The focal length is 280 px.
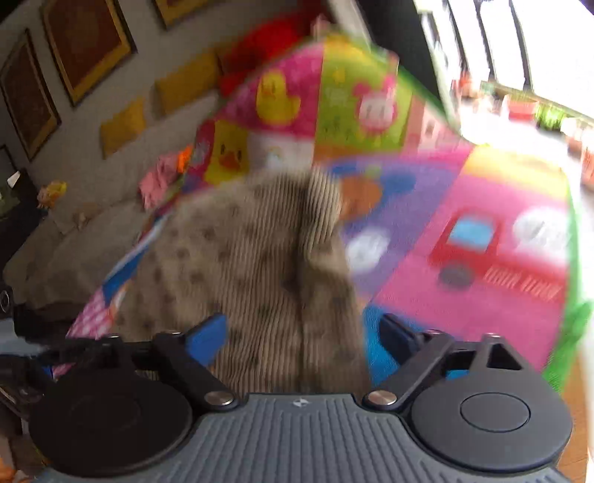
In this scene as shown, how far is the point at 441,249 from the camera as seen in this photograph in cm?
22.0

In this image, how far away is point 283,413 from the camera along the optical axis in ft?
0.174

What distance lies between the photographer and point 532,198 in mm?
224

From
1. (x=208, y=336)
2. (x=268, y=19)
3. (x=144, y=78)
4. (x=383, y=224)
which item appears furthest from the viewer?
(x=144, y=78)

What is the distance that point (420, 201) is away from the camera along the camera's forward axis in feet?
0.931

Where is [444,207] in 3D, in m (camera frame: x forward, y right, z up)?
(0.261, 0.151, 0.047)

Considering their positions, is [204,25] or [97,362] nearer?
[97,362]

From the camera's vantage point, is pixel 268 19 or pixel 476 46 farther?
pixel 476 46

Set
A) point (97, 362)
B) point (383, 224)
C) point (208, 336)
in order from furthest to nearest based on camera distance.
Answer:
point (383, 224) > point (208, 336) > point (97, 362)

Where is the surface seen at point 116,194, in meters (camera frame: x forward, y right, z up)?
(1.439, -1.163, 0.363)

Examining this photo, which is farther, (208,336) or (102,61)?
(102,61)

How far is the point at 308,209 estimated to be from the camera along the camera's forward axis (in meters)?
0.252

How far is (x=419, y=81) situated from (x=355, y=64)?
2.066 ft

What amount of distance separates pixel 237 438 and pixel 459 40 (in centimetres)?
391.1

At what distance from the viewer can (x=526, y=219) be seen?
0.204 meters

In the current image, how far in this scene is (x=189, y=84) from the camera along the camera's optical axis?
1.185 metres

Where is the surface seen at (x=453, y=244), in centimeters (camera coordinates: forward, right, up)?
(21.8, 13.5, 0.6)

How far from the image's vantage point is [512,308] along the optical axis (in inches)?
5.82

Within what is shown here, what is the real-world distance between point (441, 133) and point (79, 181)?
231.1 centimetres

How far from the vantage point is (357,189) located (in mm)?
347

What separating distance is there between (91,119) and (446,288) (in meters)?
2.167

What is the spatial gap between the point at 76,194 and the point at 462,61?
4.282 meters

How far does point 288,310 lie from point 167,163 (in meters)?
1.344
